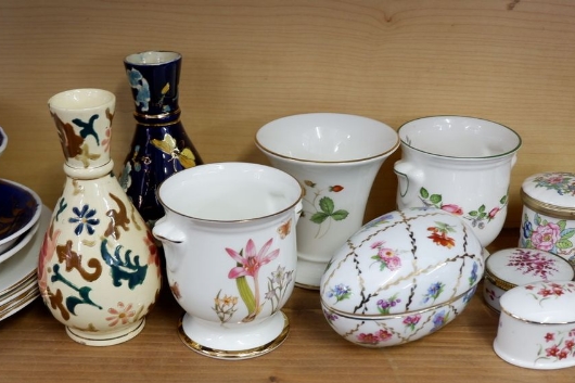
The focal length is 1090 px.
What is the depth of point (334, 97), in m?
0.72
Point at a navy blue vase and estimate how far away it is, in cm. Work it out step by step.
Position in the image: (155, 129)
Endpoints: (149, 225), (157, 51)
Apparent size = sqrt((157 - 149)**2 + (225 - 51)**2) = 174 px
Real size ~ 10.3 cm
Distance from the camera = focal length * real size / apparent size = 1090 * 10.3 / 174 = 64.5 cm
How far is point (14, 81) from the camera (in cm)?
71.0
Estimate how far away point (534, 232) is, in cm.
68.8
